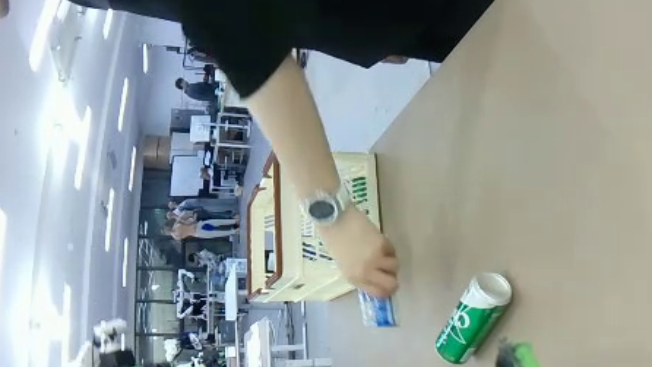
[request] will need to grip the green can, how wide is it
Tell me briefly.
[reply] The estimated width of the green can is 5.1 centimeters.
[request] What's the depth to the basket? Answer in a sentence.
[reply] From the look of it, the basket is 92.6 centimeters from the camera.
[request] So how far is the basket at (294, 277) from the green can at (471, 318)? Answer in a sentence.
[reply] The segment joining the basket and the green can has a length of 40.5 centimeters.
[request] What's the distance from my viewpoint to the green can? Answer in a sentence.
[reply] The picture puts the green can at a depth of 60.9 centimeters.
